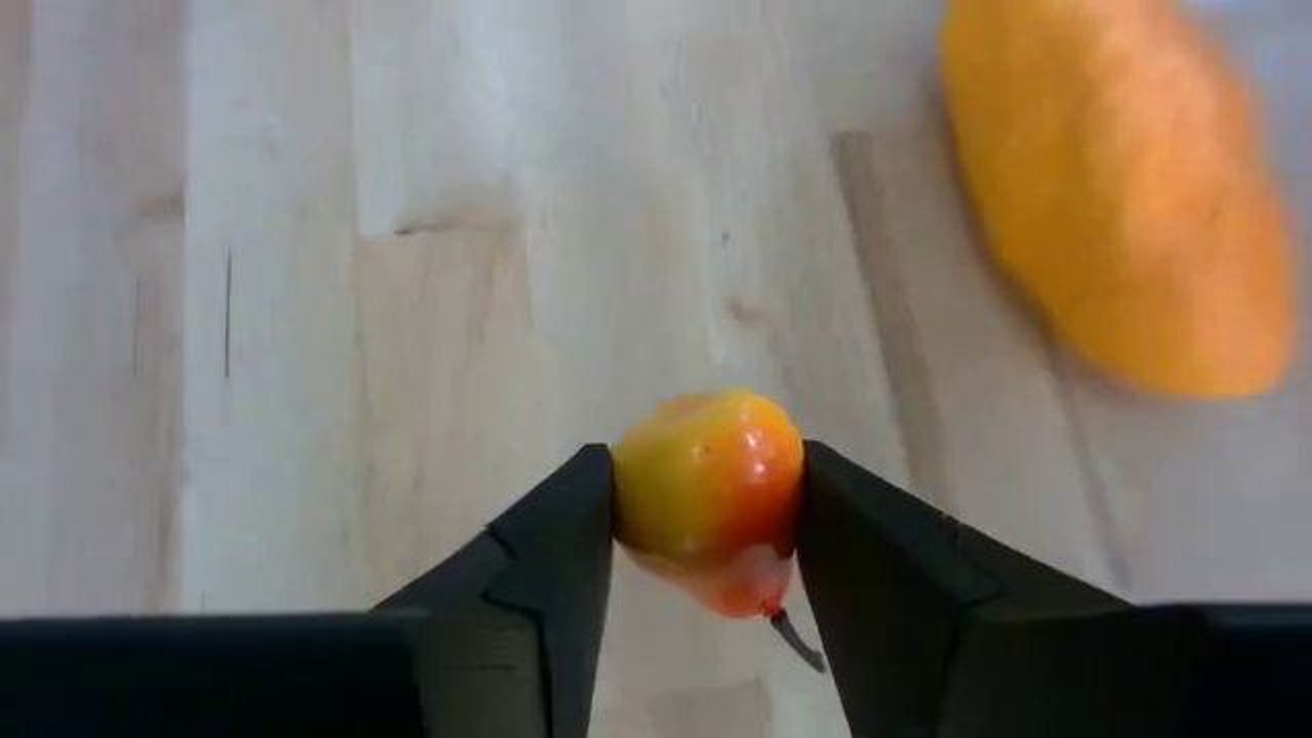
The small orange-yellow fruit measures 2.6 cm across.
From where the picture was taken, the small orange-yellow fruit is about 8.9 cm away.
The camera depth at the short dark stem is 15.5 cm.
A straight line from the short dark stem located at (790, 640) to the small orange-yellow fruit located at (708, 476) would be 8.6 cm long.
